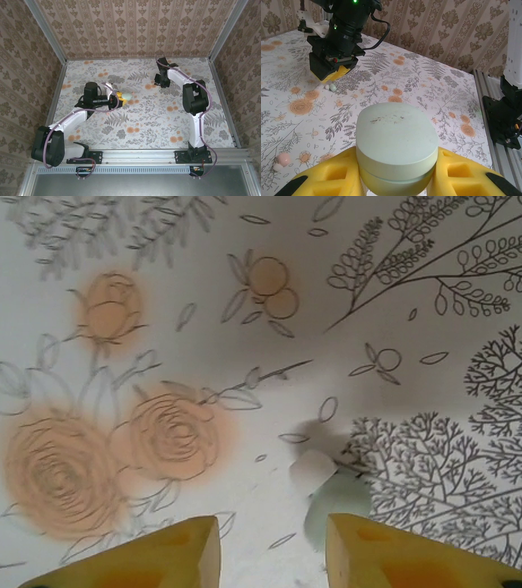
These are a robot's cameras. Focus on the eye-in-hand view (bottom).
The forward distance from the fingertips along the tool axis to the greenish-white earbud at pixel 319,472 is 3 centimeters.
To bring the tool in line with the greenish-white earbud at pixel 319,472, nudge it right.
